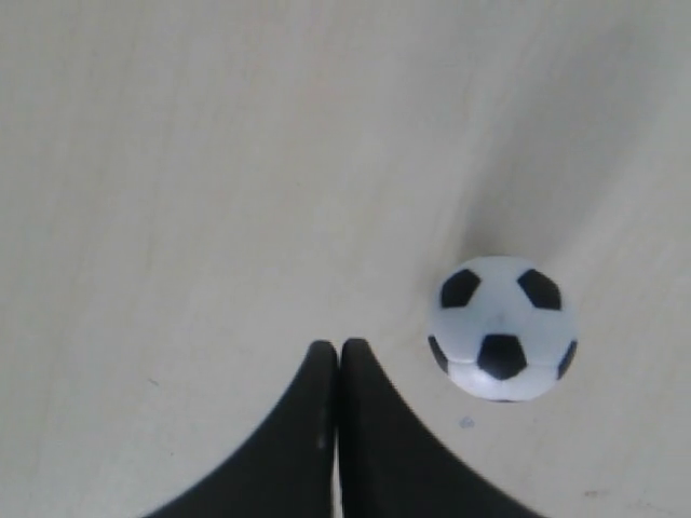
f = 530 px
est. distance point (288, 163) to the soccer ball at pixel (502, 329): 6 cm.
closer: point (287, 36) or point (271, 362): Point (287, 36).
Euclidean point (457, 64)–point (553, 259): 6 cm.
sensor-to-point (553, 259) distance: 14 cm.
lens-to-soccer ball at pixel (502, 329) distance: 11 cm.
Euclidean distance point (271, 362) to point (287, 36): 9 cm.
